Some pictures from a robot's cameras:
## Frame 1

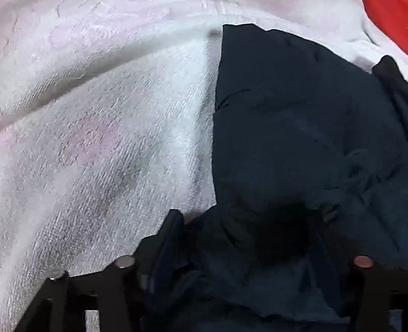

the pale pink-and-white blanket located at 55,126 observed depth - 5.2 inches.
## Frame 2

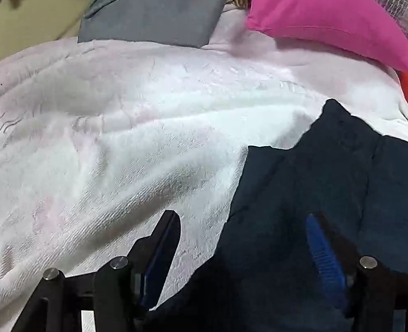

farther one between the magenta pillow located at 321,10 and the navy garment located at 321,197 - The magenta pillow.
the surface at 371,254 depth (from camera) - 5.1 inches.
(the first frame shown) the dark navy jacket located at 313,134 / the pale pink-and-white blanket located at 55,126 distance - 6.2 inches.
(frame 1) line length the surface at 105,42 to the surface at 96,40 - 0.4 inches.
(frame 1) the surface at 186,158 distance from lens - 5.9 inches.
